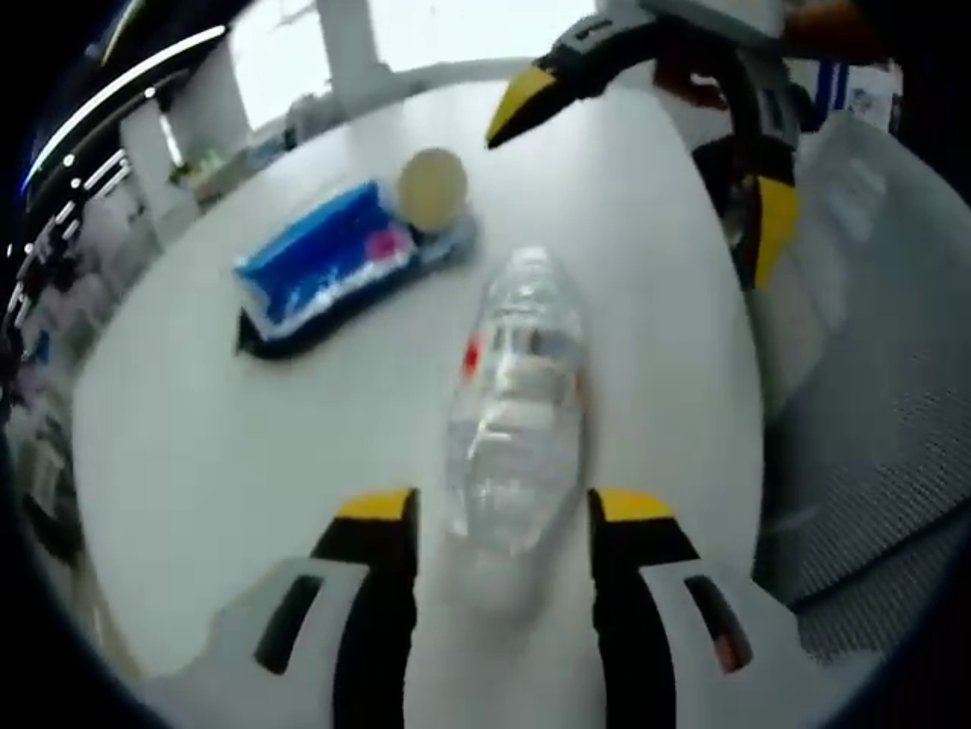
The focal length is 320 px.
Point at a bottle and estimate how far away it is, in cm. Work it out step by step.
Location: (518, 403)
Opposite edges: (454, 397), (581, 405)
Size in the image = √((581 - 454)² + (405 - 397)²) = 127 px
Real size ≈ 5.0 cm
Depth = focal length × real size / size in the image = 320 × 5.0 / 127 = 12.6 cm
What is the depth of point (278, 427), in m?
0.174
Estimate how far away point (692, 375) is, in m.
0.177
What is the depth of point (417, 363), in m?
0.198
